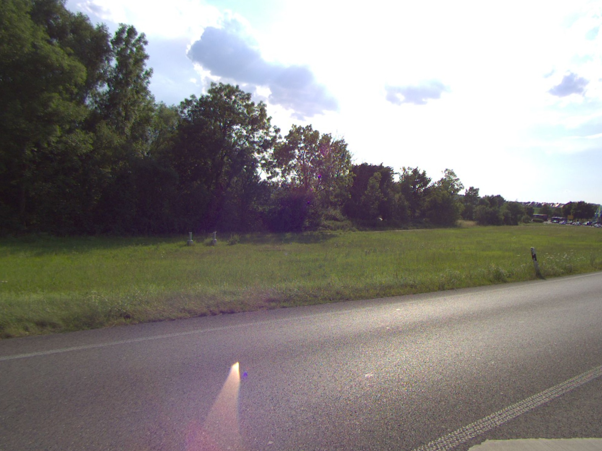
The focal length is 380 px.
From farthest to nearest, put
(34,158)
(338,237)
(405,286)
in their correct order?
(338,237) → (34,158) → (405,286)

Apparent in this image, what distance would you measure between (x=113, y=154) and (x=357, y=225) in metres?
35.2

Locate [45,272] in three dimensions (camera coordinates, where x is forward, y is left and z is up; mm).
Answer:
(12338, 8463, -1482)

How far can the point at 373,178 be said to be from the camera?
63263 mm

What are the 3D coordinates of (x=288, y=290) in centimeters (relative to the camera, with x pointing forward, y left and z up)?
(812, 28, -134)

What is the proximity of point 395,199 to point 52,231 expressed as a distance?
56495 millimetres

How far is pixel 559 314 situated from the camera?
21.9ft

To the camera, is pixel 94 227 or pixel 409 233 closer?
pixel 94 227

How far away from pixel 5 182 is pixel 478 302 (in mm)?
30831

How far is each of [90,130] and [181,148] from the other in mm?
12376

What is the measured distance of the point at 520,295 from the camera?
869 cm

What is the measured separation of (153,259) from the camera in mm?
16765

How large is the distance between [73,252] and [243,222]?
23438 mm

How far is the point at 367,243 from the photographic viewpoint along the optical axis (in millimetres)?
29556

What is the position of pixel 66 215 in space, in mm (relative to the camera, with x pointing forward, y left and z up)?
(29178, 18318, 769)

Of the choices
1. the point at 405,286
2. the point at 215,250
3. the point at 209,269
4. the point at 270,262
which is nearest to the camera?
the point at 405,286

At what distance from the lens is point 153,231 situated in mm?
32302

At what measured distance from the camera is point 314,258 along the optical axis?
62.8 ft

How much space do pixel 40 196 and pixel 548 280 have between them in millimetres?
31434

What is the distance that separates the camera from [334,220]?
2110 inches

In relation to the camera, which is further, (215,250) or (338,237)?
(338,237)

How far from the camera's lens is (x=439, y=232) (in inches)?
2037

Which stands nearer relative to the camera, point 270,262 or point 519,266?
point 519,266
